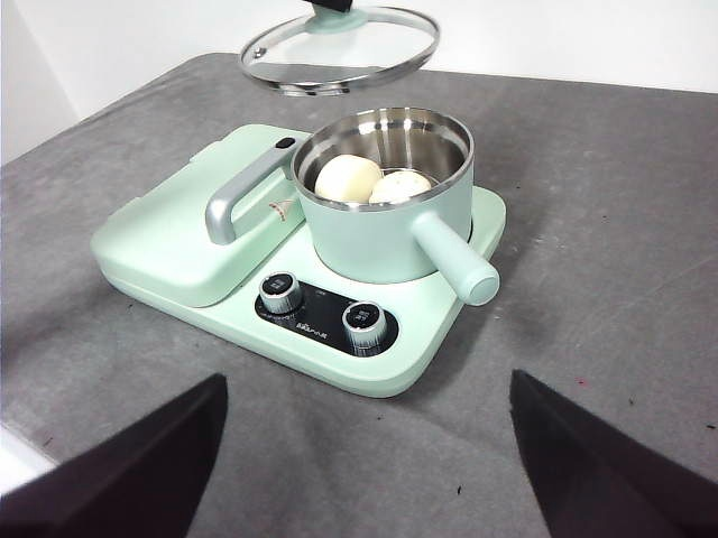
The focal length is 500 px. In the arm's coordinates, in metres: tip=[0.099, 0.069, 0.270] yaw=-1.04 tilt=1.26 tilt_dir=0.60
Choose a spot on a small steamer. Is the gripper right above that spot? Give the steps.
Small steamer: pixel (383, 240)
Going straight down, the gripper lands: below the image
Offset right in the image ≈ -0.015 m
Offset up in the image ≈ 0.248 m
Image right, in the arm's axes = (cos(yaw), sin(yaw)) = (cos(-1.04), sin(-1.04)) = (0.506, -0.862)
Image up, in the arm's axes = (-sin(yaw), cos(yaw)) = (0.862, 0.506)
Move = offset right · image right + offset up · image up = -0.015 · (0.506, -0.862) + 0.248 · (0.862, 0.506) = (0.206, 0.138) m
New position = tip + move = (0.099, 0.069) + (0.206, 0.138) = (0.305, 0.207) m
Length of the move = √(0.206² + 0.138²) = 0.248 m
Lined up (within 0.02 m)? 0.248 ≥ 0.02, so no
